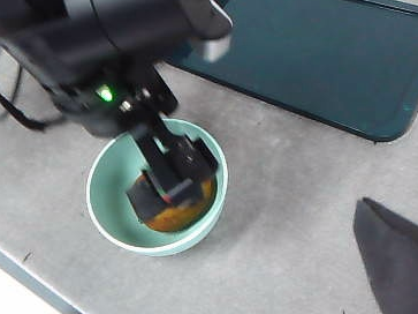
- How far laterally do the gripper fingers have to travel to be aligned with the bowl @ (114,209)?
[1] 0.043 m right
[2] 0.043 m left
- 2
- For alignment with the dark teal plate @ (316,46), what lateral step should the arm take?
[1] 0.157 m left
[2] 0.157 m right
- 2
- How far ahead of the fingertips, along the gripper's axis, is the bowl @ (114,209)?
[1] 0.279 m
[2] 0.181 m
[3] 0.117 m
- 1
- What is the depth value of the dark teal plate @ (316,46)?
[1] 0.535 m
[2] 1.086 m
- 1
